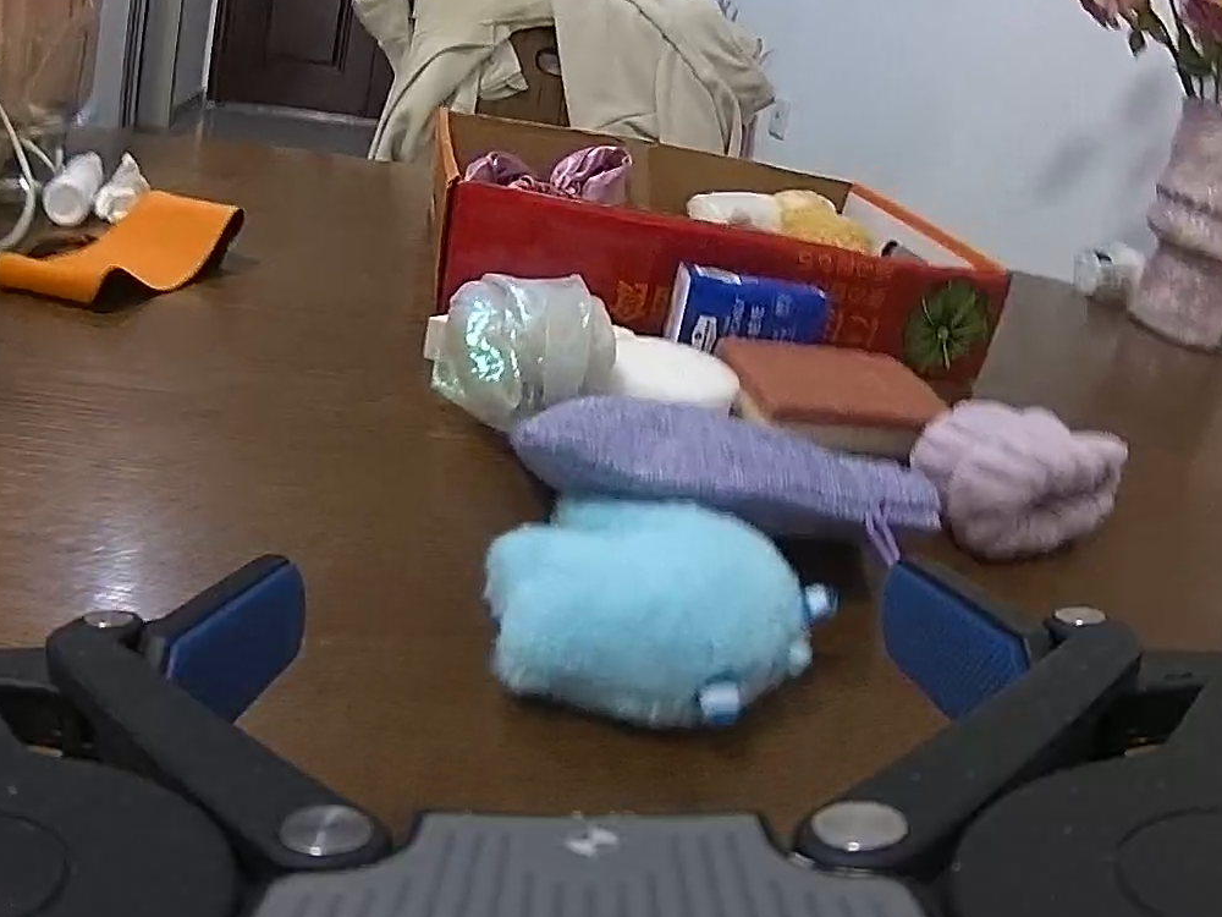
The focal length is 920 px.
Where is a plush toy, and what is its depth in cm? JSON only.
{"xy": [644, 613], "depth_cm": 21.8}
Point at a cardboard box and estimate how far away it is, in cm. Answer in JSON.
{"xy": [929, 303], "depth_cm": 49.2}
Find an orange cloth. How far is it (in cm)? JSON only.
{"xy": [169, 237], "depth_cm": 43.5}
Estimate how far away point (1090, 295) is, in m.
0.874
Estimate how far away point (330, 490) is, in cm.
29.2
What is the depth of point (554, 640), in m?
0.214
